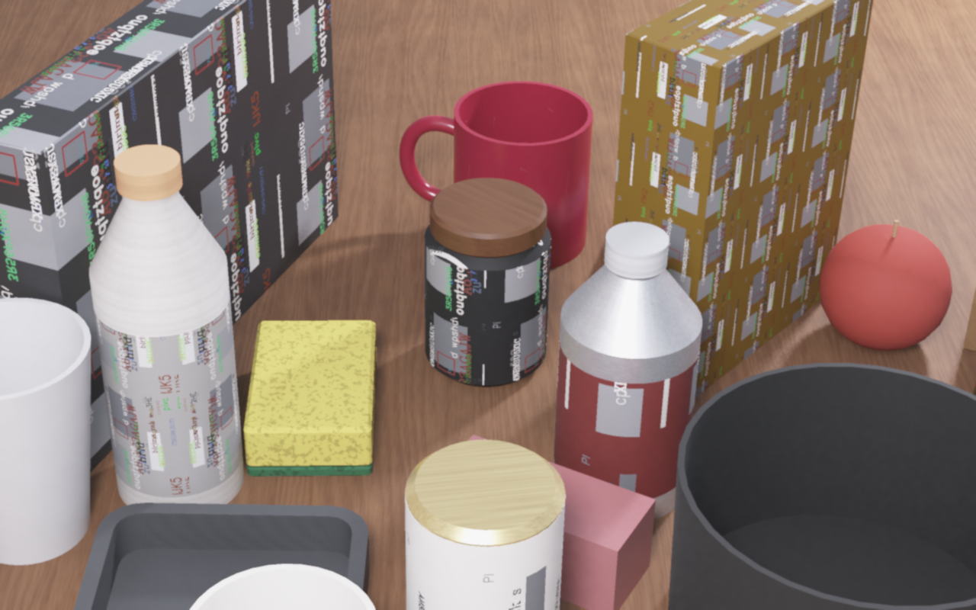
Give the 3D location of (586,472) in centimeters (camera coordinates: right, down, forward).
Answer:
(4.9, 8.4, 86.0)

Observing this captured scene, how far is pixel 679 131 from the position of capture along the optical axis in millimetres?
874

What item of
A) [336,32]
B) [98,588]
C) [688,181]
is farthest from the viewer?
[336,32]

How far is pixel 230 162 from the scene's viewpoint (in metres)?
0.96

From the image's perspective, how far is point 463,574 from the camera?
2.269ft

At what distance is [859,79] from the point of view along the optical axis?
967mm

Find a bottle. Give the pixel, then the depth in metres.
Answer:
[165, 341], 0.808 metres

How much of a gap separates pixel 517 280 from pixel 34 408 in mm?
271

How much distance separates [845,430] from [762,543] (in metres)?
0.07

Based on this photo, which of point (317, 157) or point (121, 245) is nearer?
point (121, 245)

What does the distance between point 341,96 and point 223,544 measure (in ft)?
1.63

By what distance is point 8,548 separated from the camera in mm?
832

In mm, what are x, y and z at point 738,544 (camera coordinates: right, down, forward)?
(124, 119, 855)

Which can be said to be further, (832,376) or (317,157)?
(317,157)

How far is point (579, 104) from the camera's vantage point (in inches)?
42.07

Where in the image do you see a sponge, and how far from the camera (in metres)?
(312, 399), 0.902 metres

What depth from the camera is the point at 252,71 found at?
96.1 centimetres

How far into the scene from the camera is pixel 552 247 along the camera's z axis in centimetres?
106.1

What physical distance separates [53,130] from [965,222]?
606 millimetres
